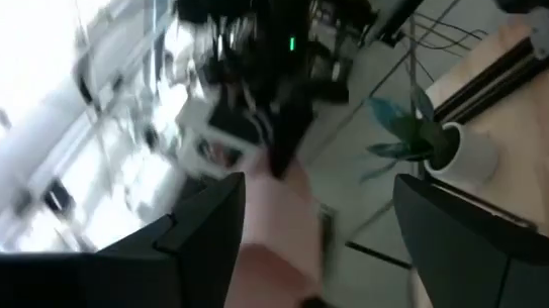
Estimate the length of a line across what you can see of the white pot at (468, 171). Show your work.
Physical size ≈ 9.4 cm
Edge pixels: (452, 184), (474, 133)
Size in pixels = sqrt((474 - 452)^2 + (184 - 133)^2) = 56 px
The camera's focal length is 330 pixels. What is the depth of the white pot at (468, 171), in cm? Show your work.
Distance = focal length * physical size / size in pixels = 330 * 9.4 / 56 = 55.4 cm
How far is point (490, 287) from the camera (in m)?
0.062
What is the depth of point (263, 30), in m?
0.287
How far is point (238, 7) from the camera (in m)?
0.283
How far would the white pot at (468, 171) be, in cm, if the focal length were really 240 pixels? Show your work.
Distance = focal length * physical size / size in pixels = 240 * 9.4 / 56 = 40.3 cm
